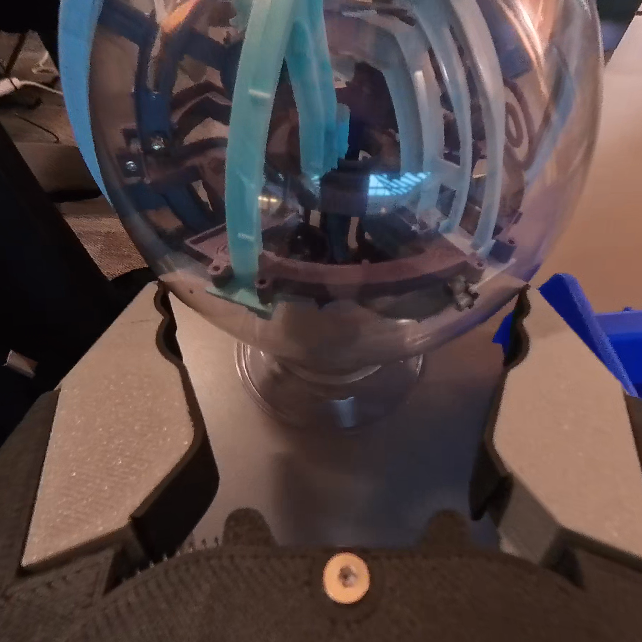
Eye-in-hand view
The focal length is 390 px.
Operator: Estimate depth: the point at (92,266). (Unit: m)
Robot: 0.328
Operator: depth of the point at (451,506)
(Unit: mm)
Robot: 180
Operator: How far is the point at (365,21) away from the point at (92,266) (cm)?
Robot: 31.8
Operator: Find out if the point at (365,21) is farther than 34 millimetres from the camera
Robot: yes
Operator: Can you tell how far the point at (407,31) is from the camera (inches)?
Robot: 3.0
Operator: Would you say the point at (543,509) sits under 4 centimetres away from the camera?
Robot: no
